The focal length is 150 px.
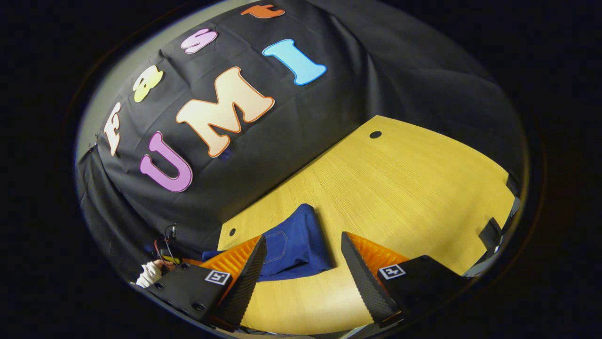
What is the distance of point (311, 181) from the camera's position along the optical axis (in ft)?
2.086

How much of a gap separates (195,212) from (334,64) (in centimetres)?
114.2

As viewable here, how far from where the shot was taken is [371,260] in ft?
0.292

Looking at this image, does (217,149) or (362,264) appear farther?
(217,149)

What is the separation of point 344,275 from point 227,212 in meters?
0.711

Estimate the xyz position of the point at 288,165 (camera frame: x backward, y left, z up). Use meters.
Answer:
(-0.711, 0.064, 0.041)

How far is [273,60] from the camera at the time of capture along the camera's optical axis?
0.468 meters

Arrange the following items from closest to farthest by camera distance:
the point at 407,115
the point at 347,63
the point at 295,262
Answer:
the point at 295,262
the point at 347,63
the point at 407,115

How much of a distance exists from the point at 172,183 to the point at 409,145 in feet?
3.583

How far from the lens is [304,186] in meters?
0.641

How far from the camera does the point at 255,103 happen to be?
537 mm

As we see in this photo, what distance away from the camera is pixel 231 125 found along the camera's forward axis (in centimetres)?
55.5

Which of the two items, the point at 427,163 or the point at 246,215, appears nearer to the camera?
the point at 427,163

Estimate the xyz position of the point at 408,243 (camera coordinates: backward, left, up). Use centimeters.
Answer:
(-24.7, -24.7, -18.4)

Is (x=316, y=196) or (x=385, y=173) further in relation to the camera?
(x=316, y=196)

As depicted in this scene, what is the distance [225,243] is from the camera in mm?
663

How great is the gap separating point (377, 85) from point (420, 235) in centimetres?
81.0

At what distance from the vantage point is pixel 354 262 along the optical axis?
10.0 cm

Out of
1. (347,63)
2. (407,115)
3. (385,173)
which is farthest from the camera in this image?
(407,115)

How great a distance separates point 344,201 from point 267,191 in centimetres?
43.0

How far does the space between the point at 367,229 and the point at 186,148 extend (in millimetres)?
781

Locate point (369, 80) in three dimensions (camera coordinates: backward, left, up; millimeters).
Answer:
(-610, -364, 563)

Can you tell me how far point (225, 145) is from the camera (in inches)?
23.18
